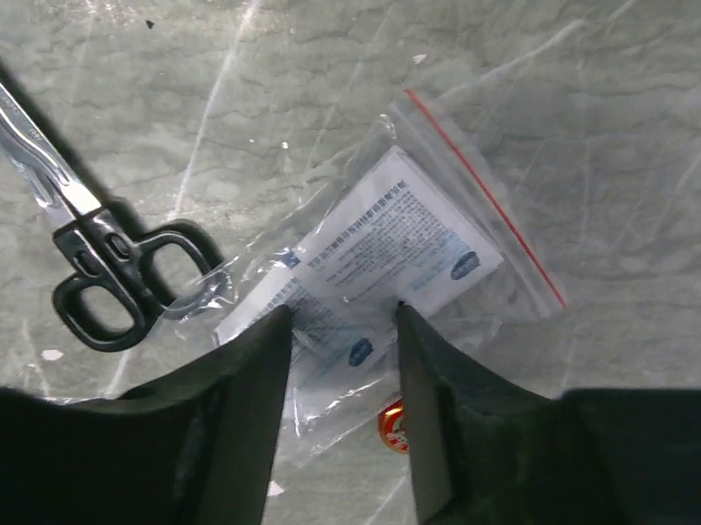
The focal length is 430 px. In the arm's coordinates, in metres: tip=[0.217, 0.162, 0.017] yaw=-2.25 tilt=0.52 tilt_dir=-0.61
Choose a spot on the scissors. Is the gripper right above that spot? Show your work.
Scissors: at (111, 256)
Going straight down, the gripper lands at: (343, 313)
Offset right in the picture ≈ -0.080 m
Offset up in the picture ≈ 0.019 m
Picture right, in the arm's axes = (cos(yaw), sin(yaw)) = (cos(-2.25), sin(-2.25)) = (-0.628, -0.778)
Picture up, in the arm's axes = (-sin(yaw), cos(yaw)) = (0.778, -0.628)
Move = offset right · picture right + offset up · picture up = -0.080 · (-0.628, -0.778) + 0.019 · (0.778, -0.628) = (0.065, 0.050) m
New position = tip + move = (0.217, 0.162) + (0.065, 0.050) = (0.282, 0.212) m
Distance to move = √(0.065² + 0.050²) = 0.082 m
Lined up (within 0.02 m)? 0.082 ≥ 0.02, so no
